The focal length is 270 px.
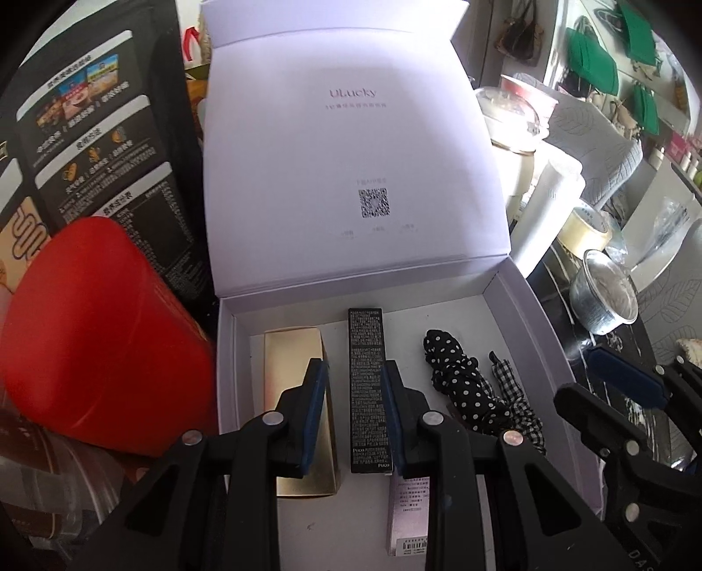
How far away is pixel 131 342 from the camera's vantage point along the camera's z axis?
74 millimetres

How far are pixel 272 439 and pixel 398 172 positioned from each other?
169 millimetres

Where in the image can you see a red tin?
(101, 343)

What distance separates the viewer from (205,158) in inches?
5.82

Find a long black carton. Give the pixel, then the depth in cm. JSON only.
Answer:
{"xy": [366, 343], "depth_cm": 18.5}

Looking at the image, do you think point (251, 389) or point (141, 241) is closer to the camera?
point (141, 241)

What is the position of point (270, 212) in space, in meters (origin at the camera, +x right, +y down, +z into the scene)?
(-0.050, -0.054, 0.159)

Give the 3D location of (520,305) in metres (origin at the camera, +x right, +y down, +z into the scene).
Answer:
(0.136, 0.006, 0.184)

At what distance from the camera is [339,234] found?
0.548 ft

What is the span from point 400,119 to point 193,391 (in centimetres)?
21.7

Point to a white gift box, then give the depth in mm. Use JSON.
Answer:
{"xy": [539, 333], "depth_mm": 164}

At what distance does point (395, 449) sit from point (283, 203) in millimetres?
149

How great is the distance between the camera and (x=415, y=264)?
17.8cm

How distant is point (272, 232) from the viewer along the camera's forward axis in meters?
0.161

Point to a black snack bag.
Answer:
(109, 153)

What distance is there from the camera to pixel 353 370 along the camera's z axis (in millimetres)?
174

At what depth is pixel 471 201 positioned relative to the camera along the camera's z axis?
0.176 m

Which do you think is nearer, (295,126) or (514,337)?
(295,126)

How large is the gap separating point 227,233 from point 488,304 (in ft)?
0.727

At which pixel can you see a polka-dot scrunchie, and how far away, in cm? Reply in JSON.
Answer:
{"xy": [456, 374], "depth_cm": 16.3}

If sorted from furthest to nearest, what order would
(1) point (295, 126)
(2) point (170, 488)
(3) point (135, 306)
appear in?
1. (1) point (295, 126)
2. (3) point (135, 306)
3. (2) point (170, 488)

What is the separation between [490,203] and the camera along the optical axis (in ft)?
0.587

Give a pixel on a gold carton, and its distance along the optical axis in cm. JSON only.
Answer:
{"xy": [294, 351], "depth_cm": 15.4}
